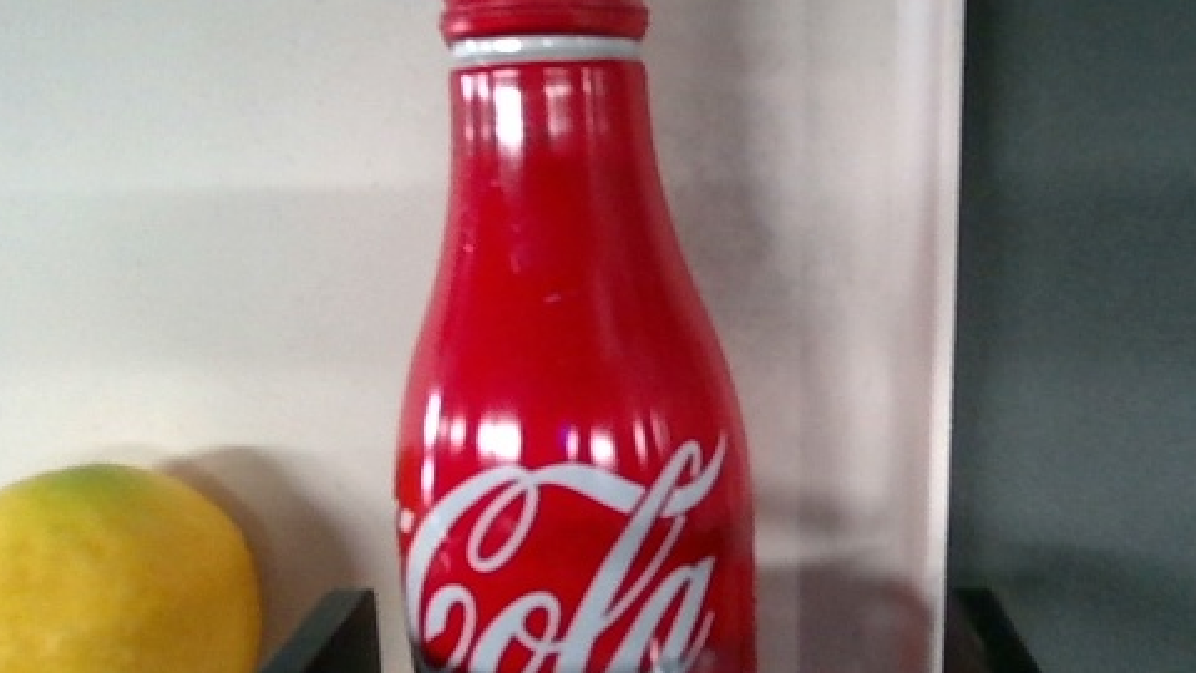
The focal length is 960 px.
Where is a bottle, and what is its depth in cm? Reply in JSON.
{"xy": [576, 527], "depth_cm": 12.1}
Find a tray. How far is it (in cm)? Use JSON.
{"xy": [178, 58], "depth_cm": 17.3}
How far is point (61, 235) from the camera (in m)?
0.180
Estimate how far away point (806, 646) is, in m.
0.174
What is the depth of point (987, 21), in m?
0.158
